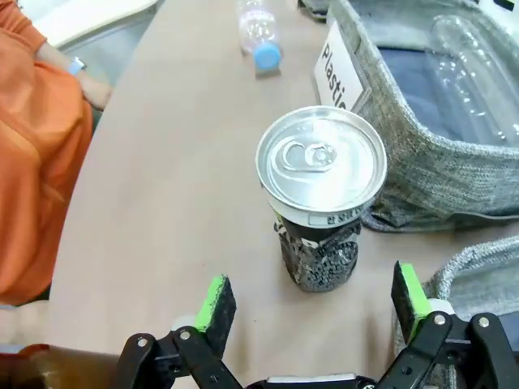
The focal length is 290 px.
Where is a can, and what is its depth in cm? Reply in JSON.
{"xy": [321, 160], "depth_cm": 11.6}
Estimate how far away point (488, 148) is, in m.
0.127
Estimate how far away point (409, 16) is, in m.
0.304
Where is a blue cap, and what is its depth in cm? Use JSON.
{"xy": [268, 54], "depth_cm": 31.5}
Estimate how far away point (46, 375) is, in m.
0.099
